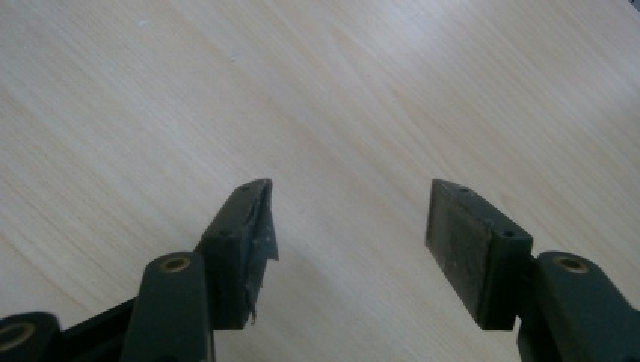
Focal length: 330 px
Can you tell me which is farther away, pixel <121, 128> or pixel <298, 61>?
pixel <298, 61>
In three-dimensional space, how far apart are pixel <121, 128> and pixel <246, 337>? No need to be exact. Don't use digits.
ten centimetres
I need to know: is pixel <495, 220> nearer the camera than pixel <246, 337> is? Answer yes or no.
yes
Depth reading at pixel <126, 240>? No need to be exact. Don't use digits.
thirteen centimetres
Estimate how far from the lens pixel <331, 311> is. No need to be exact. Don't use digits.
fifteen centimetres
